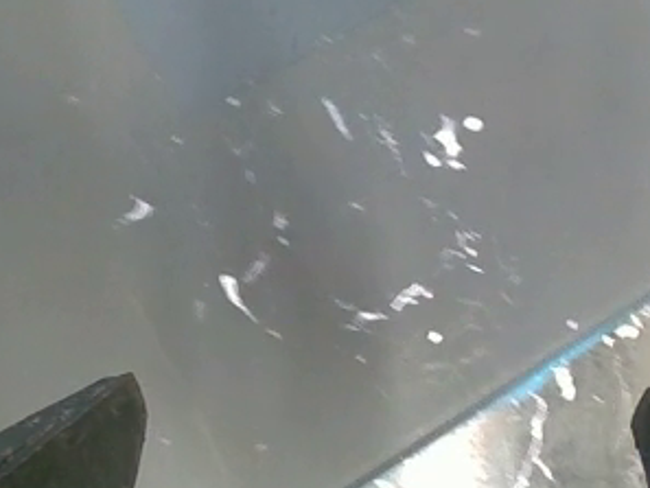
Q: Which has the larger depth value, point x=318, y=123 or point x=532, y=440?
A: point x=532, y=440
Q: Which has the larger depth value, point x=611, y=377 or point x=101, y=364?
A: point x=611, y=377
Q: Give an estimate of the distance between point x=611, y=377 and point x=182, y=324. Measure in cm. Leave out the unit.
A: 16.5
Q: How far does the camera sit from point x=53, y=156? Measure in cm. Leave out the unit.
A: 25.6
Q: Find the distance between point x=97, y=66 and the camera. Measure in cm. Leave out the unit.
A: 25.7
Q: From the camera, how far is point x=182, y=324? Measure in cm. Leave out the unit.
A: 25.9
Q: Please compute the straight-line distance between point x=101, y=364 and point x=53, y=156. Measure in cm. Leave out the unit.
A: 6.2
